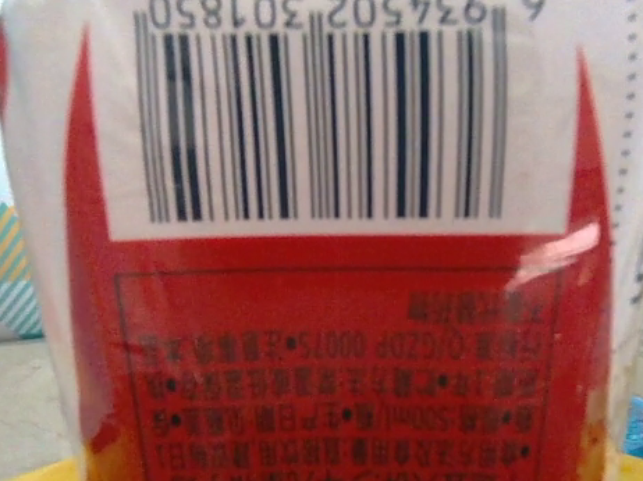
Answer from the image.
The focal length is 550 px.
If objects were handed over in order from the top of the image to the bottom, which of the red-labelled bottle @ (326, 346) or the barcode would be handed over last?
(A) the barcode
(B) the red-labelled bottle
B
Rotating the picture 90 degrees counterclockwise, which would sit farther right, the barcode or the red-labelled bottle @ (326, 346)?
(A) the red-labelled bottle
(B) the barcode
A
